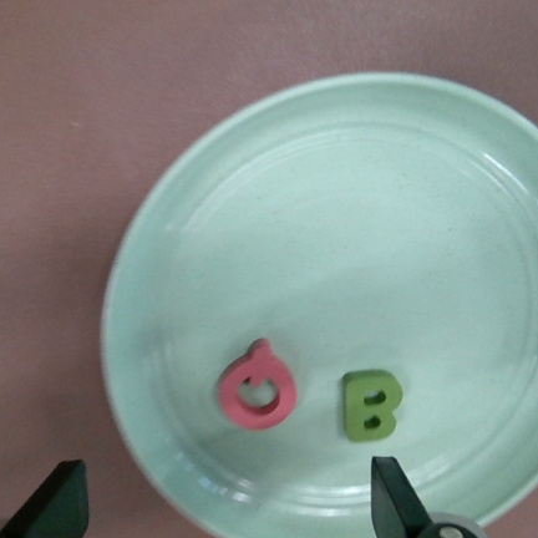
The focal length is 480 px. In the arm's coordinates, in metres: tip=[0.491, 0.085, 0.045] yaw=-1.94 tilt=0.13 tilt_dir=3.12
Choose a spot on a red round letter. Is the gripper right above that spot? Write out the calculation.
Red round letter: at (258, 389)
Going straight down, the gripper lands at: (229, 408)
Error right in the image ≈ 0.013 m
Error up in the image ≈ 0.006 m
Image right, in the arm's axes = (cos(yaw), sin(yaw)) = (cos(-1.94), sin(-1.94)) = (-0.361, -0.933)
Image up, in the arm's axes = (-sin(yaw), cos(yaw)) = (0.933, -0.361)
Move = error right × image right + error up × image up = 0.013 × (-0.361, -0.933) + 0.006 × (0.933, -0.361) = (0.001, -0.014) m
New position = tip + move = (0.491, 0.085) + (0.001, -0.014) = (0.492, 0.071) m
Distance to move = √(0.001² + (-0.014)²) = 0.014 m
Lined up (within 0.02 m)? 0.014 < 0.02, so yes
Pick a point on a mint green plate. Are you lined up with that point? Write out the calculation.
Mint green plate: at (507, 213)
Going straight down, the gripper lands at: (229, 408)
Error right in the image ≈ 0.115 m
Error up in the image ≈ 0.080 m
Image right, in the arm's axes = (cos(yaw), sin(yaw)) = (cos(-1.94), sin(-1.94)) = (-0.361, -0.933)
Image up, in the arm's axes = (-sin(yaw), cos(yaw)) = (0.933, -0.361)
Move = error right × image right + error up × image up = 0.115 × (-0.361, -0.933) + 0.080 × (0.933, -0.361) = (0.033, -0.136) m
New position = tip + move = (0.491, 0.085) + (0.033, -0.136) = (0.524, -0.051) m
Distance to move = √(0.033² + (-0.136)²) = 0.140 m
Lined up (within 0.02 m)? 0.140 ≥ 0.02, so no
